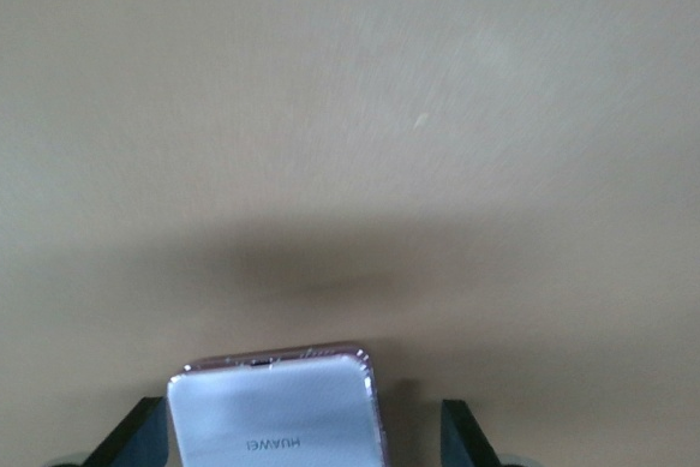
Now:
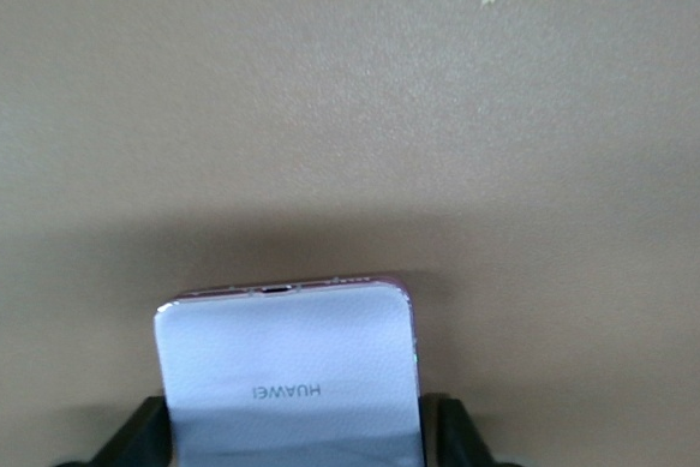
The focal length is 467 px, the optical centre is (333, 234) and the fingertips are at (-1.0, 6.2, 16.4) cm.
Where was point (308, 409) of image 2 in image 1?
[291, 458]
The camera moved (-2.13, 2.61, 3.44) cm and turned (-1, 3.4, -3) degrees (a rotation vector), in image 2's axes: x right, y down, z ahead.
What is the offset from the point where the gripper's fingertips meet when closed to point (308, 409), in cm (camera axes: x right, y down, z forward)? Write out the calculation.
Same point in image 1: (291, 458)
Lens distortion: small
Without the rotation = (291, 458) rotated by (1, -3.4, 3) degrees = (252, 447)
Parallax in x = 252 − 308 = -56 px
Pixels from centre = 252 − 333 = -81 px
Depth = (focal length × move right − pixels from centre × move ahead) / parallax = (467 × (-2.13) − (-81) × 3.44) / (-56) = (-994.71 − (-278.64)) / (-56) = -716.07 / (-56) = 12.8 cm
Right of the camera = (x − centre x) × depth / focal length = (308 − 333) × 12.8 / 467 = -0.7 cm
Down from the camera = (y − centre y) × depth / focal length = (409 − 234) × 12.8 / 467 = 4.8 cm
From the fingertips = (right, down, depth) − fingertips = (-0.7, 4.8, 12.8) − (-1.0, 6.2, 16.4) = (0.3, -1.4, -3.6) cm
Is that point where the fingertips would close? maybe
